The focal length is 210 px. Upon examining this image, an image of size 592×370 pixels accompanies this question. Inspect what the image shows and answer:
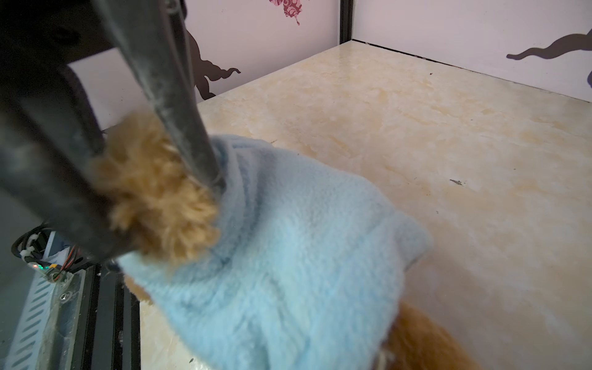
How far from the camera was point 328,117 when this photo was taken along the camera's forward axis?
1.395ft

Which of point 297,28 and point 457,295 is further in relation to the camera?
point 297,28

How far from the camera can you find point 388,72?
1.668 ft

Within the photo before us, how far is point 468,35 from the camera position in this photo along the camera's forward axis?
1.518ft

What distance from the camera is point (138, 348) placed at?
0.211m

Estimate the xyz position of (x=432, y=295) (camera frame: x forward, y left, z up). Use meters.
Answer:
(0.200, -0.140, -0.108)

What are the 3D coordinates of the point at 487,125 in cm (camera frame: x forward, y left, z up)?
(33.6, -32.5, 7.6)

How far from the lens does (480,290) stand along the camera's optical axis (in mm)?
196

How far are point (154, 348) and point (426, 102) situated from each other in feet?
1.766

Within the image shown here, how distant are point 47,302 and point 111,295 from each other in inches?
3.22

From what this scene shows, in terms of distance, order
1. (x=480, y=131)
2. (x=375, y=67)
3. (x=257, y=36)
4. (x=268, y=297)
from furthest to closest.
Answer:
(x=257, y=36), (x=375, y=67), (x=480, y=131), (x=268, y=297)

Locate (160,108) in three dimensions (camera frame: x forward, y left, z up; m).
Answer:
(0.053, 0.032, 0.016)

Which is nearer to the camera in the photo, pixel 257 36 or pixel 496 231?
pixel 496 231

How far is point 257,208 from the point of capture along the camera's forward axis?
0.221 feet

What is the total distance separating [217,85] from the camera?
2.073 ft

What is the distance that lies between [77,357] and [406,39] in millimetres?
844

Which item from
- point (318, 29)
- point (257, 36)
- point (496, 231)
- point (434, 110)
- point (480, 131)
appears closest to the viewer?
point (496, 231)

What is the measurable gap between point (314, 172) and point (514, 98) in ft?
1.662

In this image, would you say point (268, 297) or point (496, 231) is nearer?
point (268, 297)

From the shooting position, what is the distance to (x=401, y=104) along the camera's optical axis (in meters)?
0.412

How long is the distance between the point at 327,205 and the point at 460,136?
0.378 m

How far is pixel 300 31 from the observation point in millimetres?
668

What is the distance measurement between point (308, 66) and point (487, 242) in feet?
1.816
